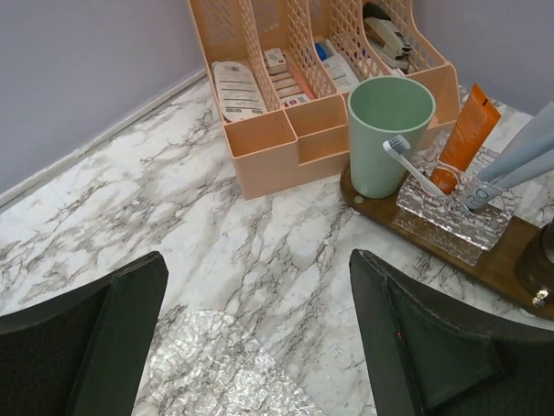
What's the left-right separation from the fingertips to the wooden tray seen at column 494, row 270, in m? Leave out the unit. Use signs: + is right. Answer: +0.25
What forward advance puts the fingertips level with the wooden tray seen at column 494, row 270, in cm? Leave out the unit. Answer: 12
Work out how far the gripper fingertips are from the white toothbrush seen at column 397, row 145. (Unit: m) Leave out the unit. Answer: 0.20
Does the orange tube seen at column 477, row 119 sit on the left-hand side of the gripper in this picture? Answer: No.
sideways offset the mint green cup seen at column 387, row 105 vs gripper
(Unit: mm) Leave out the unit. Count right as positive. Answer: +139
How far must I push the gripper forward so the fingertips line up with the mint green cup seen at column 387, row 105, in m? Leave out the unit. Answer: 0.27
